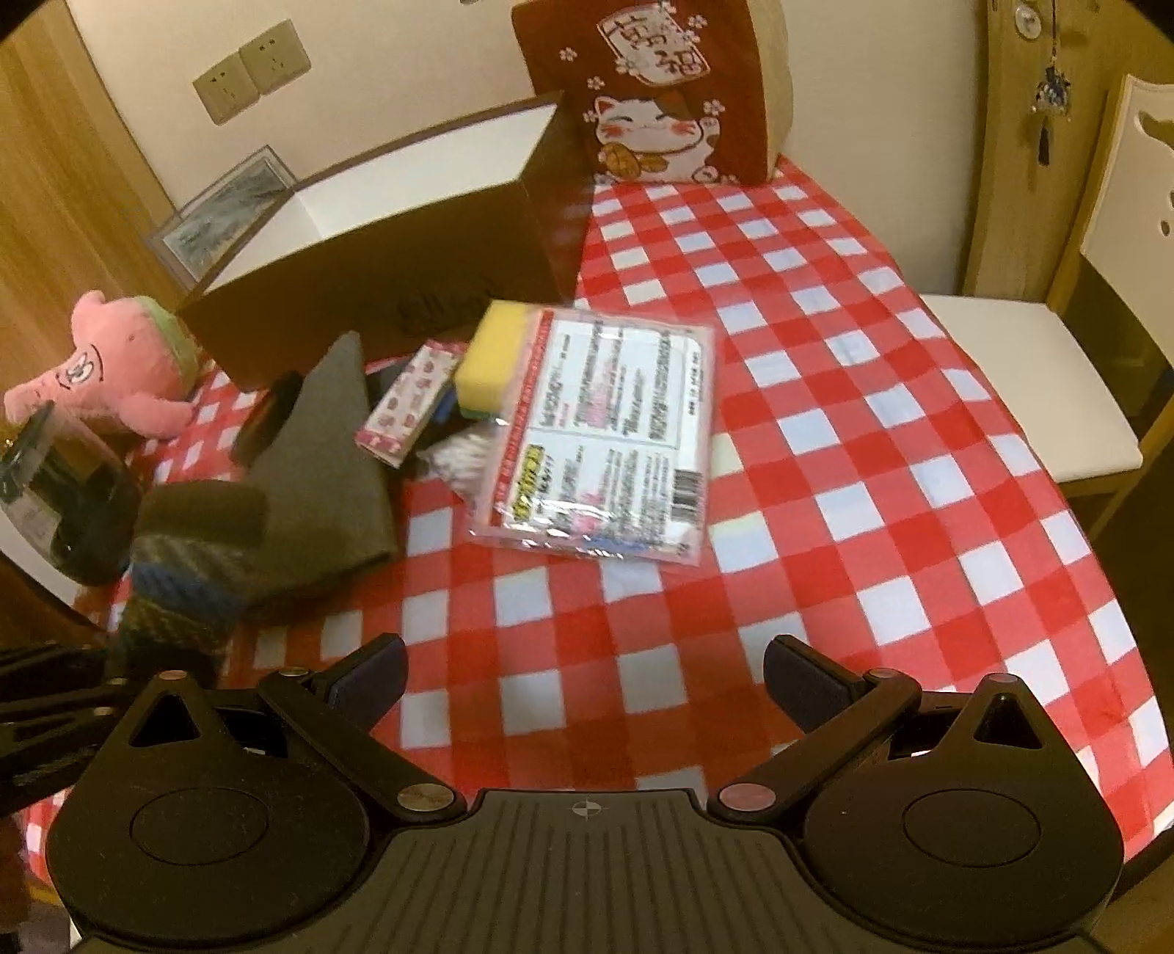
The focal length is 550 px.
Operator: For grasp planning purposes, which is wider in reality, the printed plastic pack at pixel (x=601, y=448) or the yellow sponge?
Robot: the printed plastic pack
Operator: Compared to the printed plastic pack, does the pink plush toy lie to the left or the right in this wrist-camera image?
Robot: left
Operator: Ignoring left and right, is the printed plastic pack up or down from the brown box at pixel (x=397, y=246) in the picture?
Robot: down
